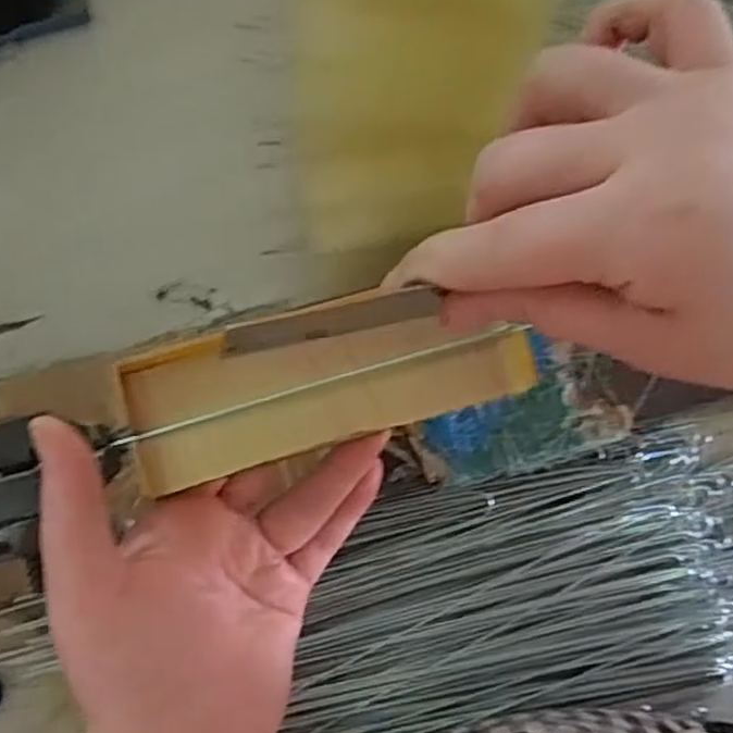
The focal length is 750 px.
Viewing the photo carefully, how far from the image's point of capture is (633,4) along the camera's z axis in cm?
22.0

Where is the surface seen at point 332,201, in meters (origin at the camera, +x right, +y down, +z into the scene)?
(-0.016, -0.076, 0.355)

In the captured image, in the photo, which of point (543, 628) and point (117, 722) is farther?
point (543, 628)

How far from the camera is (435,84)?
32.4 cm

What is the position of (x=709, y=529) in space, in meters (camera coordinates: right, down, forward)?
(0.185, 0.089, 0.417)

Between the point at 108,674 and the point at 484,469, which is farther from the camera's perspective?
the point at 484,469

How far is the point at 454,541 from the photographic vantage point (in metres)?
0.385

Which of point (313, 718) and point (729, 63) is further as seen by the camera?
point (313, 718)

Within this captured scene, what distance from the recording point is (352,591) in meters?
0.378

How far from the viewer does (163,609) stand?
0.228 meters

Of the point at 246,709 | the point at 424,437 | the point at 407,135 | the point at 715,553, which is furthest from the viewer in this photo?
the point at 715,553

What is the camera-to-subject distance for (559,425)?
1.242 ft

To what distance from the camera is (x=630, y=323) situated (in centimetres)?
20.3

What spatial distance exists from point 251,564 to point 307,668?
13.0 centimetres

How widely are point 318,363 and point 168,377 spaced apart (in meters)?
0.053

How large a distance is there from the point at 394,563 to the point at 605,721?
12.4 centimetres

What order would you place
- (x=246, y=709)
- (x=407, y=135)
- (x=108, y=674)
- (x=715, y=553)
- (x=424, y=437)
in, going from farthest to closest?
(x=715, y=553) → (x=424, y=437) → (x=407, y=135) → (x=246, y=709) → (x=108, y=674)

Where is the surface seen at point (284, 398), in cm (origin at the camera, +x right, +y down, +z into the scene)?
(-2.9, 1.1, 25.9)

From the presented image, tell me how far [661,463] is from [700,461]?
3.0cm

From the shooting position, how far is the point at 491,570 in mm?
389

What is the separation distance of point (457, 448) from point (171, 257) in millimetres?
186

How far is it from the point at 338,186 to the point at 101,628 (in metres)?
0.220

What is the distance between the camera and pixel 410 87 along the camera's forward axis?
0.326 meters
